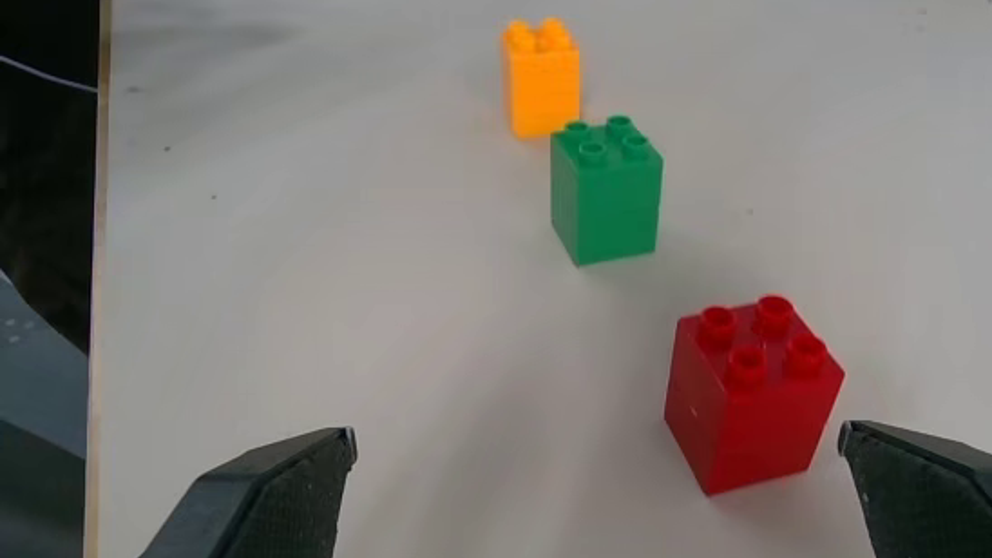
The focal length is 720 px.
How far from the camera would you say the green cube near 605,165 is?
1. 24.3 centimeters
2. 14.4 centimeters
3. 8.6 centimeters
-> 1
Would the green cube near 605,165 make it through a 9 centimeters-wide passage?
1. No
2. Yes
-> 2
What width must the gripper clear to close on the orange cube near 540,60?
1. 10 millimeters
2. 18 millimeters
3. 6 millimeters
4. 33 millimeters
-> 4
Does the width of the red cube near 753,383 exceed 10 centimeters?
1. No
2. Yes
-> 1
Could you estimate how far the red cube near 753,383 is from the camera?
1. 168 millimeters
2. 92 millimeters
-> 1
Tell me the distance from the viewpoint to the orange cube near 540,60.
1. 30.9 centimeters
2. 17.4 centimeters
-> 1
